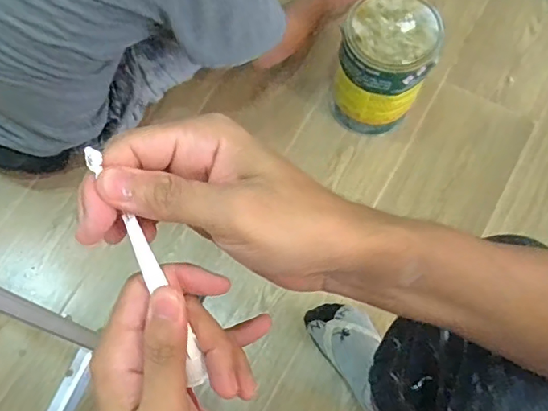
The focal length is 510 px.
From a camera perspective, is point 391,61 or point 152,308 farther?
point 391,61

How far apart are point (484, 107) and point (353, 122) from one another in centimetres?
27.8

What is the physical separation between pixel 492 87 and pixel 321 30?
0.371 metres

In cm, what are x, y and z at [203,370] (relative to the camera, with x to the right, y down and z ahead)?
(-3.7, 8.8, 26.0)

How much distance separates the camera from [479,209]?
0.984 metres

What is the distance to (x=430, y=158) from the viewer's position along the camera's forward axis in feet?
3.337

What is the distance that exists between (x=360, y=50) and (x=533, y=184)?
429mm

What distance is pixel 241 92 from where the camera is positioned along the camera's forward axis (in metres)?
1.095

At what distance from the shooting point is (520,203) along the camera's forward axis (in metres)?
0.985

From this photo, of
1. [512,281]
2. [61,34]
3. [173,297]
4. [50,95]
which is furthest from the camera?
[50,95]

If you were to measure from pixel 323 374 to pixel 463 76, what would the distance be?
0.682m

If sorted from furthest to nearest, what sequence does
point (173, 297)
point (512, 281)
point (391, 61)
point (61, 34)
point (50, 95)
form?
1. point (391, 61)
2. point (50, 95)
3. point (61, 34)
4. point (512, 281)
5. point (173, 297)

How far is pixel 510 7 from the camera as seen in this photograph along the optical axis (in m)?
1.146

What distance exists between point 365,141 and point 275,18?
0.996 ft

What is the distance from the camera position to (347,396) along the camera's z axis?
832mm

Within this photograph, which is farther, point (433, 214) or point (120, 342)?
point (433, 214)

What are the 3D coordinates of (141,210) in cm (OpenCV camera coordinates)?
(-6.0, 0.3, 22.8)

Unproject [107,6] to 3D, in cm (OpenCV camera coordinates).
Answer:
(-21.6, -25.4, 67.9)

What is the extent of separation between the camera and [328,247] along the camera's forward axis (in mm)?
235

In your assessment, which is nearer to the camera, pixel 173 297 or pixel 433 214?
pixel 173 297

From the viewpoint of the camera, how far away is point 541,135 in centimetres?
102.9

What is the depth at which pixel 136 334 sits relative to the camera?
0.802ft

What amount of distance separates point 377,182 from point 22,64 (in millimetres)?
627
